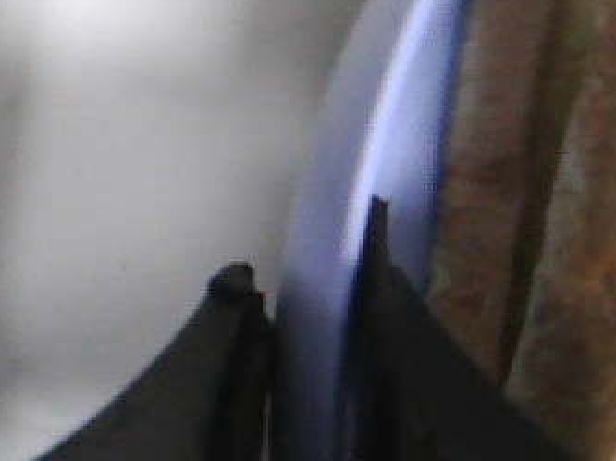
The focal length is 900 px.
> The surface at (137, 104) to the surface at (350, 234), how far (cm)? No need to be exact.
Around 6 cm.
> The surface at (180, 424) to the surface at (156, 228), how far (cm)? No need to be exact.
Around 8 cm.
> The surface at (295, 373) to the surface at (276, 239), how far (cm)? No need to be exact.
Around 7 cm.
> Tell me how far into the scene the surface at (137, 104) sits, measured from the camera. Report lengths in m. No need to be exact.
Close to 0.15 m.
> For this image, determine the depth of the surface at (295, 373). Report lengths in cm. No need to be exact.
About 11 cm.
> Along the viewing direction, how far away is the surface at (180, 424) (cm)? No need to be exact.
It's 8 cm away.
